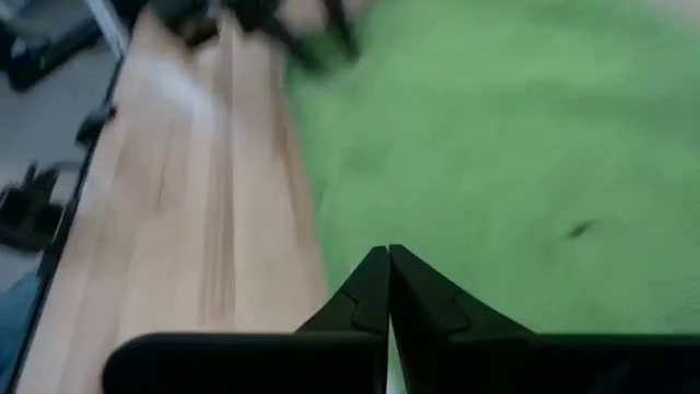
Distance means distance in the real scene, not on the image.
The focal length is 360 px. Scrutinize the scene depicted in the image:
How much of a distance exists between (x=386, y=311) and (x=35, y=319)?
326 millimetres

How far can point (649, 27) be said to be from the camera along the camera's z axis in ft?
0.56

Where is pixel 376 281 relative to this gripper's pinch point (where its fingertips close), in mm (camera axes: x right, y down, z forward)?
(-5, -1, -31)

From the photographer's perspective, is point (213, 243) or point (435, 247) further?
point (213, 243)

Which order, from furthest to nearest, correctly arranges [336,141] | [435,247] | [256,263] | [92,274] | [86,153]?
[86,153]
[92,274]
[336,141]
[256,263]
[435,247]

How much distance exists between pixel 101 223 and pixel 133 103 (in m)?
0.17

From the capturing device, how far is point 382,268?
0.09 m

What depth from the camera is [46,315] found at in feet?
0.87

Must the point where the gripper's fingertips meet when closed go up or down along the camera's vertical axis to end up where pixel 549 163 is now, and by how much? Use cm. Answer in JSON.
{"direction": "up", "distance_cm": 3.5}

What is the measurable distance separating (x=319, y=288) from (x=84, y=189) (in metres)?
0.30

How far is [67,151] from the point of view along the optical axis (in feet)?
1.34

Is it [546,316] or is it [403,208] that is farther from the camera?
[403,208]

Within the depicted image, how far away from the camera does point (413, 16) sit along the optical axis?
0.26 meters

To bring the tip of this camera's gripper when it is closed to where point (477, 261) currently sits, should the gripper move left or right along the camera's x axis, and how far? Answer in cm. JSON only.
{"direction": "right", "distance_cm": 4.0}

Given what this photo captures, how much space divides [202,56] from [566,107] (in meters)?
0.36

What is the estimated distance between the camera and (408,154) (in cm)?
19.4

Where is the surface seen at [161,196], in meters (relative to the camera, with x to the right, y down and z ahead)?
(-0.150, -0.003, 0.279)

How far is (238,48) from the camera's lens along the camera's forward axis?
353 mm

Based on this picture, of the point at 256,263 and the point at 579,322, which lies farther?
the point at 256,263

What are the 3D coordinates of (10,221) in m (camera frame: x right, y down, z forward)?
(-0.269, 0.016, 0.278)

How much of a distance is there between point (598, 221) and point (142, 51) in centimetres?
54.6

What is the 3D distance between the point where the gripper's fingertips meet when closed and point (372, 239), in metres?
0.07

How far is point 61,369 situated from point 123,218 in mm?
111

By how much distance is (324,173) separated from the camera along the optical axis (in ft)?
0.70

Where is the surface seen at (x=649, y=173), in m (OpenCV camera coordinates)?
(0.117, -0.011, 0.138)

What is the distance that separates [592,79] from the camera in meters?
0.17

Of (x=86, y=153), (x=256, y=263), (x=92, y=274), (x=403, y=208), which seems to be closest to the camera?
(x=403, y=208)
